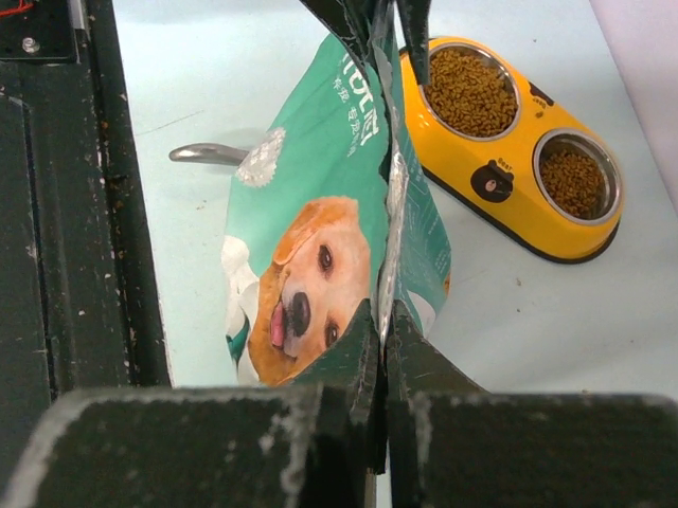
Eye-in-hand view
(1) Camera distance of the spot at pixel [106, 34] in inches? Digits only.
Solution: 20.7
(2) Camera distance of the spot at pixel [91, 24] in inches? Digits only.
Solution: 20.5
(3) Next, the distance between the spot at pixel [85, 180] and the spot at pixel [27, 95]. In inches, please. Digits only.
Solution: 4.0
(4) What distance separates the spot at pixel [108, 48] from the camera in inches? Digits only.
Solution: 20.6
